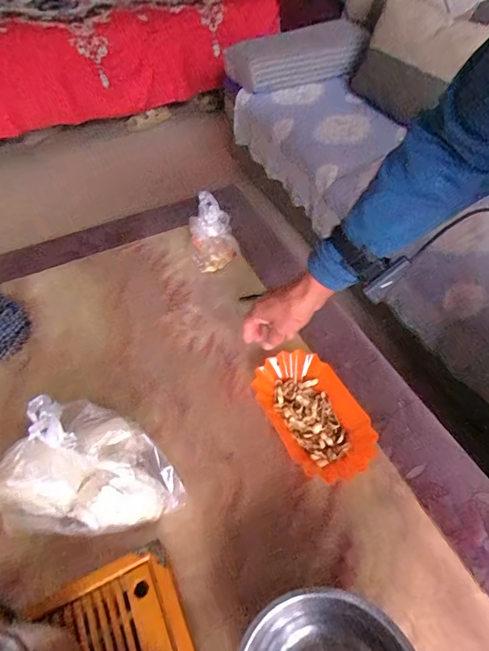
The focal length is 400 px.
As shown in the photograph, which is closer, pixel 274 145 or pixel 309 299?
pixel 309 299

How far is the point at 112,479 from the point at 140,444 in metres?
0.060

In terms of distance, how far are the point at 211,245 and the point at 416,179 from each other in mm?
457

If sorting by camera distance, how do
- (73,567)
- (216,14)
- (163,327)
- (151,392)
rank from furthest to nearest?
(216,14) → (163,327) → (151,392) → (73,567)

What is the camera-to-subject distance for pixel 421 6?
122.2 centimetres

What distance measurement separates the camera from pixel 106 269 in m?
0.836

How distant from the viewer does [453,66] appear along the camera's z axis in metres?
1.215

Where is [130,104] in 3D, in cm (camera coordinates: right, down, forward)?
(-61.0, -118.3, 209.6)

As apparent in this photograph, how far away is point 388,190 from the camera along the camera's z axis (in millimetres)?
454

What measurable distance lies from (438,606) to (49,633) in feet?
1.455

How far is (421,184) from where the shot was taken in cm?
42.9

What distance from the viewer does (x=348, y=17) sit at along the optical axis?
1.423 m

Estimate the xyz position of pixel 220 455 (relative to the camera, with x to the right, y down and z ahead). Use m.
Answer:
(-0.037, 0.199, 0.614)

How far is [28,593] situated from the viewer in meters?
0.499

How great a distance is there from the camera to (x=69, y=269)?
0.833 meters

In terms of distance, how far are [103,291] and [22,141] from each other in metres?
1.737

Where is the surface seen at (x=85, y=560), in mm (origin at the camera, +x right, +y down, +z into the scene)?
(-207, 305, 521)

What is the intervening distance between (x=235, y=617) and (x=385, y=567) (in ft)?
0.657

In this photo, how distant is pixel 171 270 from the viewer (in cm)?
84.5

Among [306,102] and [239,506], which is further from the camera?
[306,102]

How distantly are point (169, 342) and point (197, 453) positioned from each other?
216 millimetres

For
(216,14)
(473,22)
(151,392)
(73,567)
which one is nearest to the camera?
(73,567)

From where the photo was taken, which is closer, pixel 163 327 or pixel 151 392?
pixel 151 392
